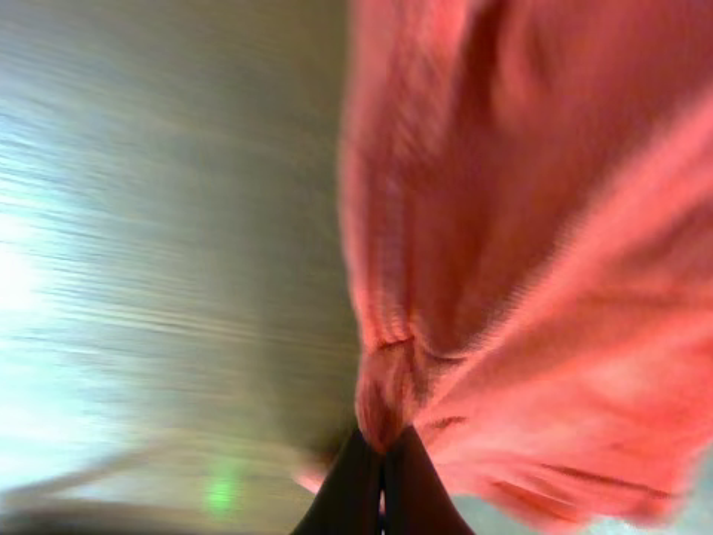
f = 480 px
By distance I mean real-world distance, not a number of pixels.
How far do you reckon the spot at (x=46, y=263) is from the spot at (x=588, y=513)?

roughly 9.9 inches

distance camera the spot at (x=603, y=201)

roughly 5.4 inches

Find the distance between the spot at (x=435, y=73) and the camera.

roughly 5.0 inches

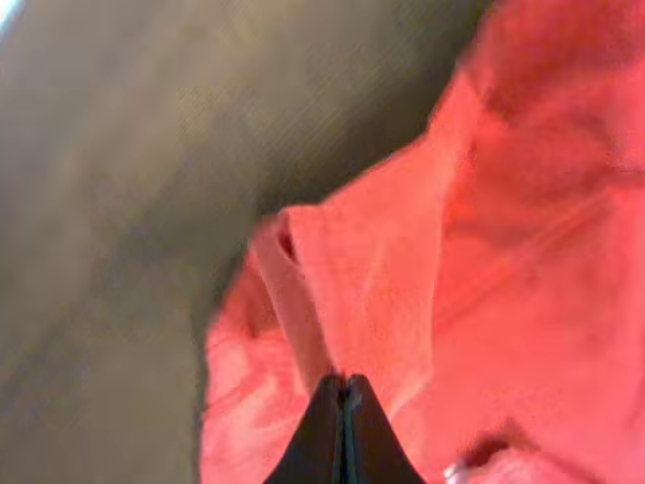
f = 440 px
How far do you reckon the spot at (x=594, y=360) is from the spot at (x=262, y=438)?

roughly 8.1 inches

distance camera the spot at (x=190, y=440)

roughly 11.6 inches

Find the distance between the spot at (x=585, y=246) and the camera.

roughly 9.2 inches

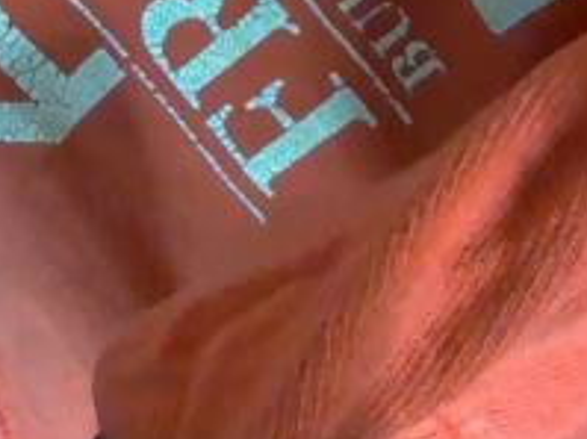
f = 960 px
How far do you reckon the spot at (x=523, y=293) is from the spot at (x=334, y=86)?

roughly 2.0 inches

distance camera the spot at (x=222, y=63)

roughly 6.0 inches

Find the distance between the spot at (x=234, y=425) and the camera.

roughly 3.5 inches

